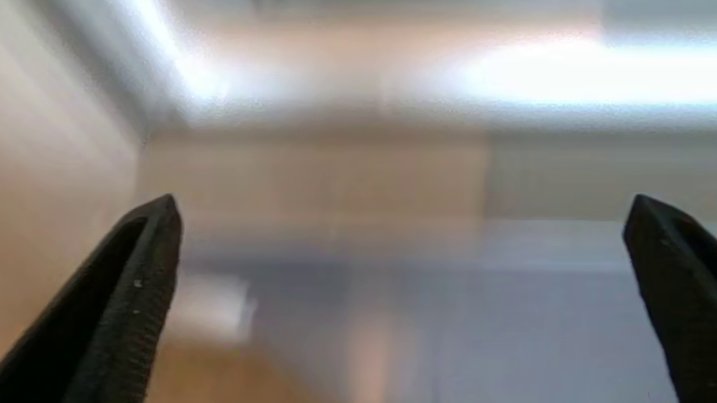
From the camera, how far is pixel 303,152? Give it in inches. About 12.9 inches.
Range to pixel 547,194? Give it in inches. Looks like 12.1 inches.
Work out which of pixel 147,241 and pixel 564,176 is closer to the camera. That would be pixel 147,241.
